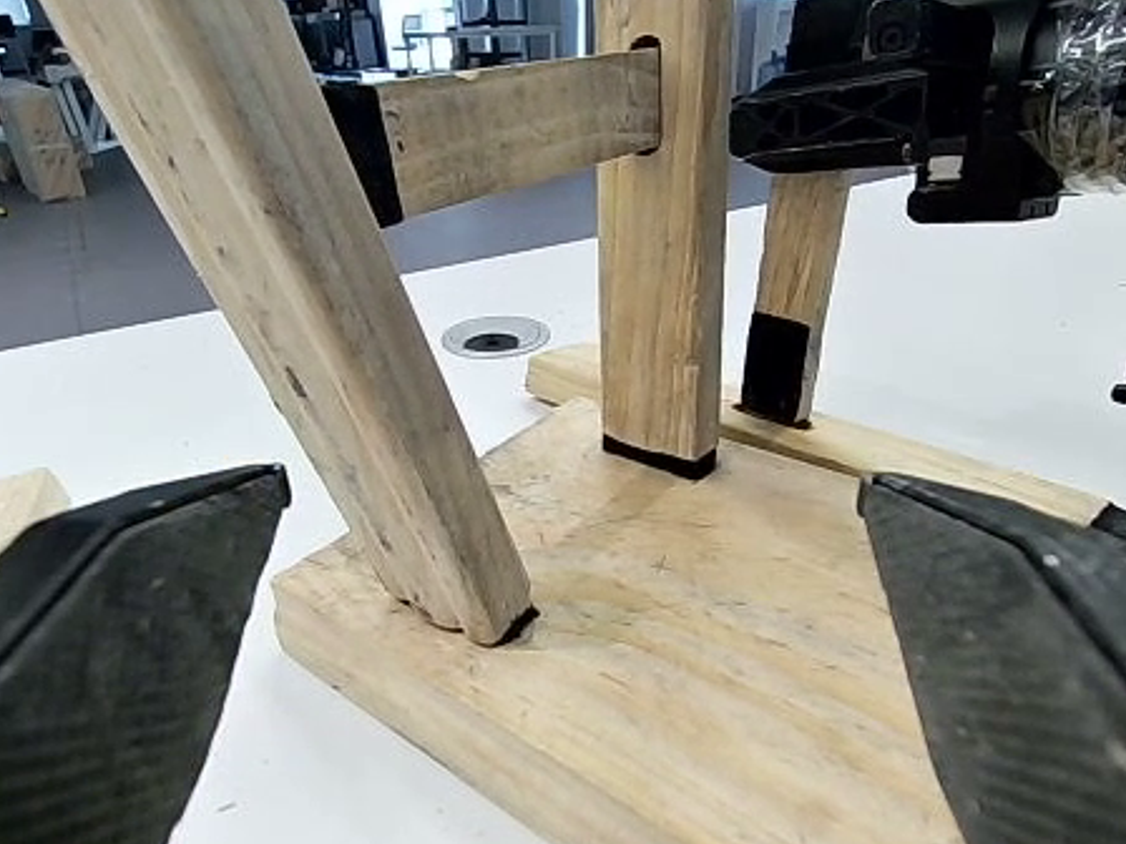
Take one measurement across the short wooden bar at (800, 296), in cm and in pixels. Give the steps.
True size ≈ 2.4 cm
Edge pixels: (758, 289), (827, 301)
Size in the image = √((827 - 758)² + (301 - 289)²) = 70 px
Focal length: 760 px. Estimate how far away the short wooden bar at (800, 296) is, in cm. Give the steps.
Depth = focal length × true size / size in the image = 760 × 2.4 / 70 = 26.1 cm
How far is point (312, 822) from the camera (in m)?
0.171
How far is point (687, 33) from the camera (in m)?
0.190
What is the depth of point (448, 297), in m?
0.468
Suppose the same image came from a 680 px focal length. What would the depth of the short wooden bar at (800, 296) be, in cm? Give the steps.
Depth = focal length × true size / size in the image = 680 × 2.4 / 70 = 23.3 cm
